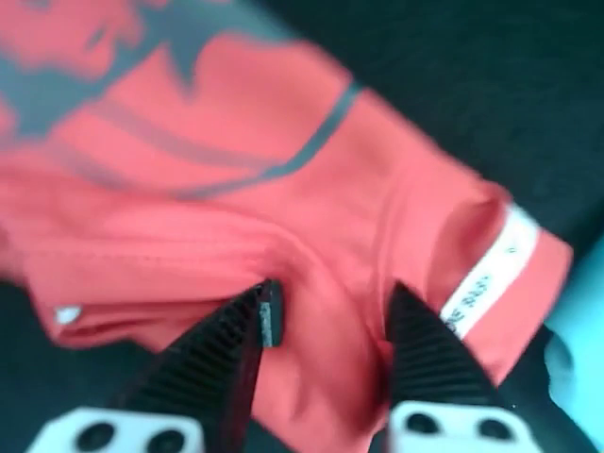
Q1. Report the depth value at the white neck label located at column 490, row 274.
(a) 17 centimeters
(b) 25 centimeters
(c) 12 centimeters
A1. (c) 12 centimeters

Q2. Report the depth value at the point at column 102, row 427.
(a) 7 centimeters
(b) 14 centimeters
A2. (a) 7 centimeters

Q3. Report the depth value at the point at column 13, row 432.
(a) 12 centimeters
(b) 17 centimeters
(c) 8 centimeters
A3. (b) 17 centimeters

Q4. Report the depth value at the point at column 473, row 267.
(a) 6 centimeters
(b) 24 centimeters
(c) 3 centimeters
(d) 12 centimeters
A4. (d) 12 centimeters

